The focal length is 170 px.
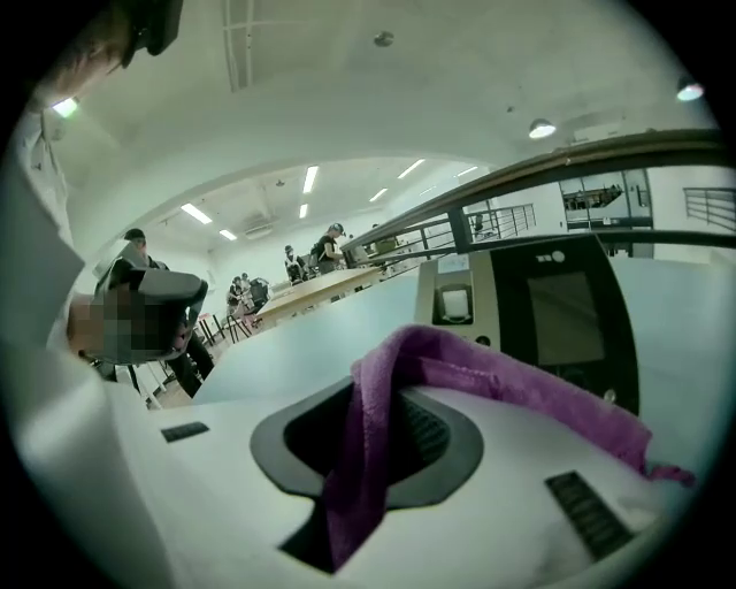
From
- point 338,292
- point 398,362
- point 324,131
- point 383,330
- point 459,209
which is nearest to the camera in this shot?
point 398,362

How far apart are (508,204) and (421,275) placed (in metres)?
5.432

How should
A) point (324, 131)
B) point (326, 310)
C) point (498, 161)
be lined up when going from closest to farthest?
1. point (326, 310)
2. point (324, 131)
3. point (498, 161)

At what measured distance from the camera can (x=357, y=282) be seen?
1.072m

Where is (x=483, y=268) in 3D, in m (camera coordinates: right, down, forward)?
(0.087, -0.017, 0.118)

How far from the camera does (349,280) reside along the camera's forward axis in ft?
3.441

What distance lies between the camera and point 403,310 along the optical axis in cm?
34.6

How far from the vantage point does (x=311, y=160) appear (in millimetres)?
1657

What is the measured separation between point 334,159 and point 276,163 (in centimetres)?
68.3

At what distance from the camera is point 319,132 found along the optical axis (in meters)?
1.536

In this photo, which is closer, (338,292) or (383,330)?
(383,330)

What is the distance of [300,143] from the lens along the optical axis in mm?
1491

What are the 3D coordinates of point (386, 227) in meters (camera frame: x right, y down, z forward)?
(0.105, -0.404, 1.051)

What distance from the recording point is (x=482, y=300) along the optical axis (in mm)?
110

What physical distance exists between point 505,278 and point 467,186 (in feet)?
1.951

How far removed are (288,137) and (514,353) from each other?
2382mm

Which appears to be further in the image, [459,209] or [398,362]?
[459,209]

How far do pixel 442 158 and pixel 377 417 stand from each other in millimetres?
3545

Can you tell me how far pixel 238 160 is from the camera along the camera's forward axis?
1.251 m

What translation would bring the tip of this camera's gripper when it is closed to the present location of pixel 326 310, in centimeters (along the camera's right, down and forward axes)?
(-12.3, 0.2, 39.2)

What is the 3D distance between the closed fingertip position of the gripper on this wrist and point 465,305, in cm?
8.9

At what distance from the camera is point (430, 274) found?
0.481 ft

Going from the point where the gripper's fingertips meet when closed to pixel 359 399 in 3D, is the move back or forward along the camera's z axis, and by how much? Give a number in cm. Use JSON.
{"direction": "back", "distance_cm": 2.2}

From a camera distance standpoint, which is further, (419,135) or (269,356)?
(419,135)

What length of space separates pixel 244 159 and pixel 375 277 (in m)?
1.826

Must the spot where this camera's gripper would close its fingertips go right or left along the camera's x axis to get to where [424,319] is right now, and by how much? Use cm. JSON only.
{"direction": "right", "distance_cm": 5.0}

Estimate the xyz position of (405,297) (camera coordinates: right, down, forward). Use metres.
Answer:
(0.084, 0.015, 0.410)
